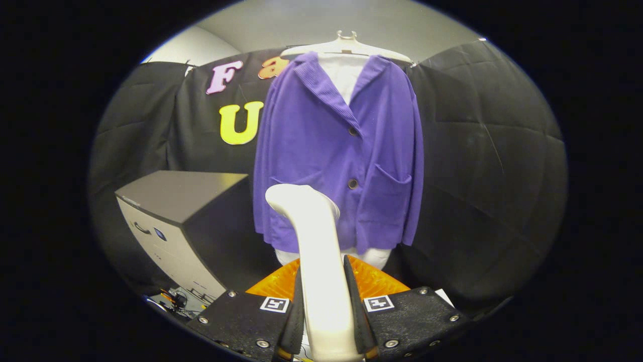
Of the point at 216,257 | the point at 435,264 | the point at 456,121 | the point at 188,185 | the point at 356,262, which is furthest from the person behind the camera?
the point at 435,264

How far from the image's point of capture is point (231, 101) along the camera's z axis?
762 mm

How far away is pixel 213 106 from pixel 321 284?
3.863 ft

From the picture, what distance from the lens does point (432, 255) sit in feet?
1.969

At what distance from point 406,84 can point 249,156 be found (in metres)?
0.878

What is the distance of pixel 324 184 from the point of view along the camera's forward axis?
0.351m

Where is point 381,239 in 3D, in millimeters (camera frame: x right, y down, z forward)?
(132, 143, 363)

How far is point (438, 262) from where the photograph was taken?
55.1cm

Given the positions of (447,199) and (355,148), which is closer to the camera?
(355,148)

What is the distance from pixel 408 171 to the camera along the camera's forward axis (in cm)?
33.2

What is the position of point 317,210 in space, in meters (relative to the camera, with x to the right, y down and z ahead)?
(-0.008, 0.024, 0.147)

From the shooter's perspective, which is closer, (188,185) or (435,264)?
(188,185)

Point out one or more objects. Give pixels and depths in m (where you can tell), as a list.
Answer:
- pale hanger (346,45)
- grey cabinet (171,211)
- purple jacket (346,151): 0.322 m

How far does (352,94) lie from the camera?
292 millimetres

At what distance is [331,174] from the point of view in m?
0.342

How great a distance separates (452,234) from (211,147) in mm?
1381

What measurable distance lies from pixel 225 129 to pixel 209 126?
132 mm

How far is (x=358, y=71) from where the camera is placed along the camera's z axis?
11.37 inches
